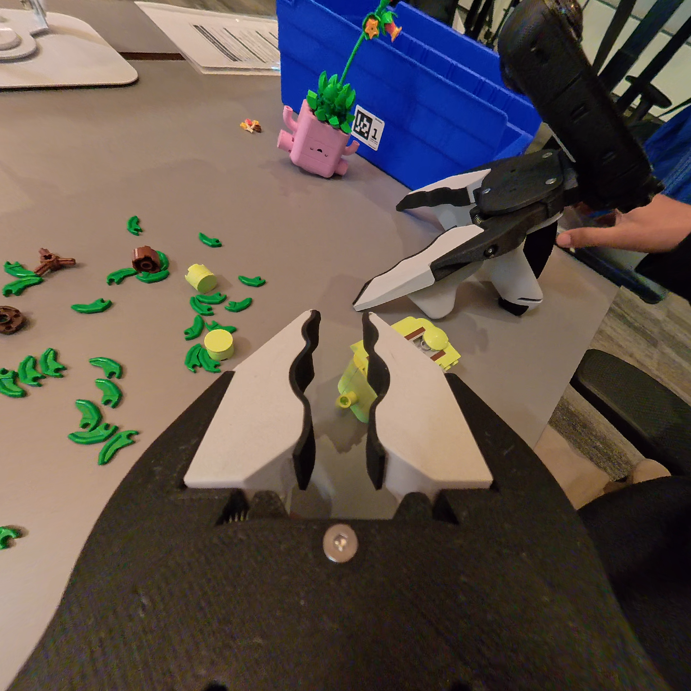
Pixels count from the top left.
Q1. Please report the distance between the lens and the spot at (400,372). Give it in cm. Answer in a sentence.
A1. The distance between the lens and the spot at (400,372) is 9.5 centimetres.

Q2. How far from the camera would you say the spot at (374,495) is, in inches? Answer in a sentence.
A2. Looking through the camera, the spot at (374,495) is about 6.5 inches away.

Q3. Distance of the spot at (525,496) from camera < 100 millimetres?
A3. Yes

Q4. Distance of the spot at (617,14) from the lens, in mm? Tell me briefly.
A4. The depth of the spot at (617,14) is 922 millimetres.

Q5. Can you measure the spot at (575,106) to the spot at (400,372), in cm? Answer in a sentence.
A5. A straight line from the spot at (575,106) to the spot at (400,372) would be 17.3 centimetres long.

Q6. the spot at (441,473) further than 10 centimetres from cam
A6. No

